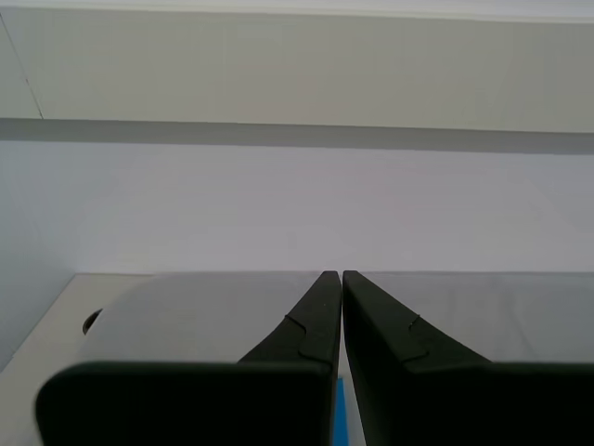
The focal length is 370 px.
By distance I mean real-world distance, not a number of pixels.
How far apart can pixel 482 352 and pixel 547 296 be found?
0.189 meters

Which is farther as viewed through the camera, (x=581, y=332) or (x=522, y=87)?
(x=581, y=332)

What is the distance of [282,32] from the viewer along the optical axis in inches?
15.18

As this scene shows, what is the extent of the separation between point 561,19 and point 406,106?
0.582ft

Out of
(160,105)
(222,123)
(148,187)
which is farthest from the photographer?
(148,187)

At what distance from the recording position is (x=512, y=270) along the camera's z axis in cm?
64.1

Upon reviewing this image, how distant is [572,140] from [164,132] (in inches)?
22.26

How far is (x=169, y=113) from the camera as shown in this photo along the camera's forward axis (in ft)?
1.439

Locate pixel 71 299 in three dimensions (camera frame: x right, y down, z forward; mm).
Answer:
(-383, 120, 595)

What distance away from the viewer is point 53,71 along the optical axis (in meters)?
0.408

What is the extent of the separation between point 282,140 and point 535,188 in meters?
0.386

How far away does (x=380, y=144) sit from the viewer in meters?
0.509

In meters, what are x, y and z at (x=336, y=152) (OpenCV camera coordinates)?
(0.046, -0.104, 0.516)

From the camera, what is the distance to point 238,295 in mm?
604

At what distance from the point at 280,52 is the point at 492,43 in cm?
23.0

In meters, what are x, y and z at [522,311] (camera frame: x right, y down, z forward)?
(0.349, 0.137, 0.579)

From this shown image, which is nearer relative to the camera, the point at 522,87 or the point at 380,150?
the point at 522,87

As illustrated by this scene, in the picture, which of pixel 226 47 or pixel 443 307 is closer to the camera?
pixel 226 47

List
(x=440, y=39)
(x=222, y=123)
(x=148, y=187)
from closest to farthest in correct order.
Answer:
1. (x=440, y=39)
2. (x=222, y=123)
3. (x=148, y=187)

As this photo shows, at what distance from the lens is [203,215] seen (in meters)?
0.576

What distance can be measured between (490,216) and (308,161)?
0.306 meters

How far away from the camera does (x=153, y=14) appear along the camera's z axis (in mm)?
375

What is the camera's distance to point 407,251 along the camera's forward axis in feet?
2.031
